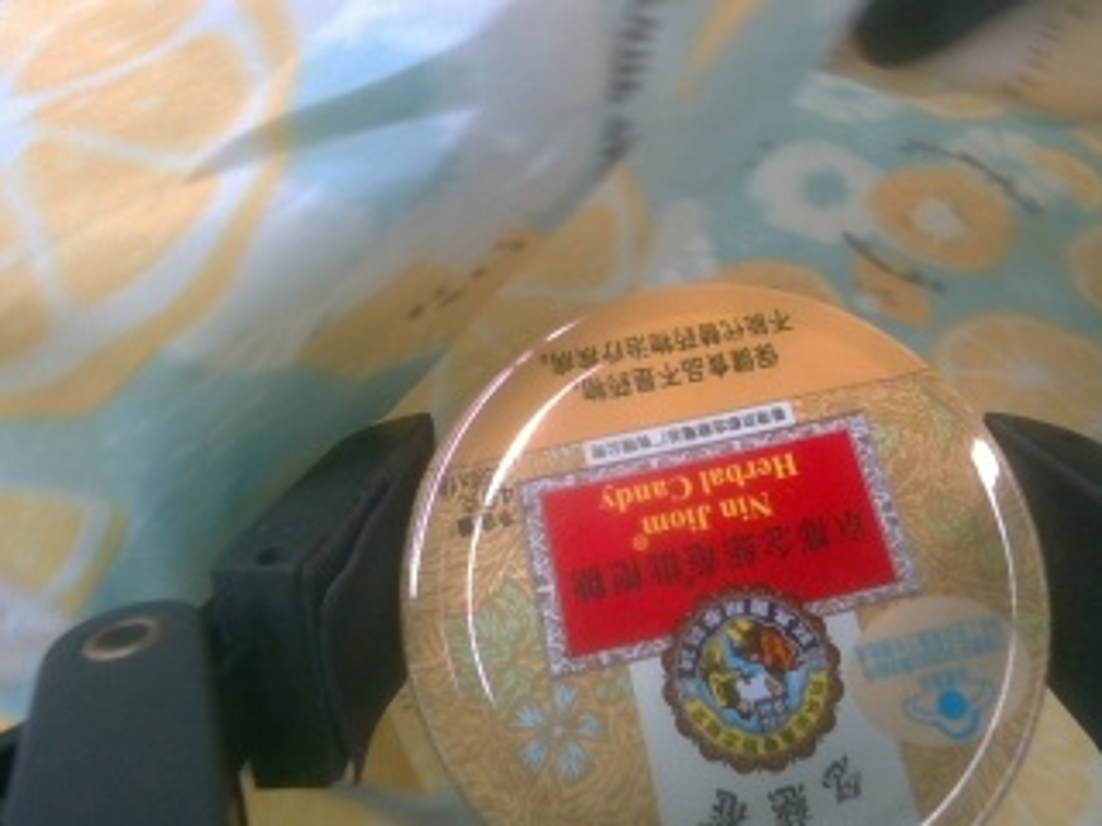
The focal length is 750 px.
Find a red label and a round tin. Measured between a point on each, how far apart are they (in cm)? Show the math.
Red label: at (752, 517), depth ≈ 6.6 cm
Round tin: at (728, 610), depth ≈ 6.3 cm
Gap across the image ≈ 0.8 cm
Depth gap = 6.6 - 6.3 = 0.3 cm
Distance = √(gap across the image² + depth gap²) = √(0.8² + 0.3²) = 0.9 cm
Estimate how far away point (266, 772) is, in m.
0.064
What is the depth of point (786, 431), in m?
0.069
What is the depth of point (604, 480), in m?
0.067
